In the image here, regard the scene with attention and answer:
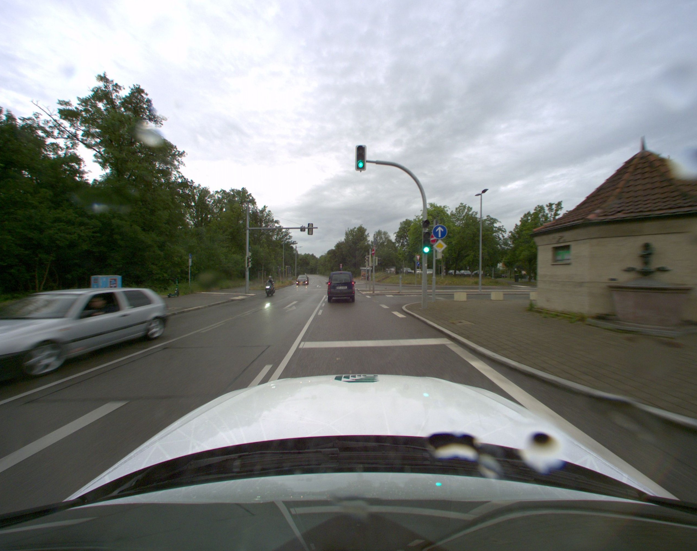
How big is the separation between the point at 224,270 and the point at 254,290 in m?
11.7

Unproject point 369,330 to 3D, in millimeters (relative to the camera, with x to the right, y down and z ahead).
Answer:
(577, 1498, 7270)

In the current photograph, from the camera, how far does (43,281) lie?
59.6 feet

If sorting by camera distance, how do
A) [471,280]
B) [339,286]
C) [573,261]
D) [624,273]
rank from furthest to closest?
[471,280]
[339,286]
[573,261]
[624,273]

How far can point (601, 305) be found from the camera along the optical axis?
6751 millimetres

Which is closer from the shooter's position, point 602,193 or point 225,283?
point 602,193

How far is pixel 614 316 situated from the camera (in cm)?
636

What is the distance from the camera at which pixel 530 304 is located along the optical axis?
355 inches

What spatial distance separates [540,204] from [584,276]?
92.7 feet

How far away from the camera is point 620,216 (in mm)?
6357

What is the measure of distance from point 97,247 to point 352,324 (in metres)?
22.7

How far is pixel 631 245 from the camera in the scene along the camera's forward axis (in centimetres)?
638

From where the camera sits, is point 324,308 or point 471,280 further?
point 471,280

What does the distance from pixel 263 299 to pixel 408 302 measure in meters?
9.64

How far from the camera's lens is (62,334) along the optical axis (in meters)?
4.82

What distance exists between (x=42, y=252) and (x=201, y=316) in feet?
51.8

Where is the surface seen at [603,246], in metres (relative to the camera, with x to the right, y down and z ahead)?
(6.58, -0.72, 6.72)

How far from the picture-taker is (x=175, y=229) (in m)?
28.1

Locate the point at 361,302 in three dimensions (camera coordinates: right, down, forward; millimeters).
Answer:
(733, 1504, 15202)

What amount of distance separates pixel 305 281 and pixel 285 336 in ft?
118

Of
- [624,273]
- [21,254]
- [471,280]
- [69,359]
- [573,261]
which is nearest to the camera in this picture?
[69,359]

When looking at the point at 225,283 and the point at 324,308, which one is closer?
the point at 324,308

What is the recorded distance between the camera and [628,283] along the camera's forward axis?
20.9 ft
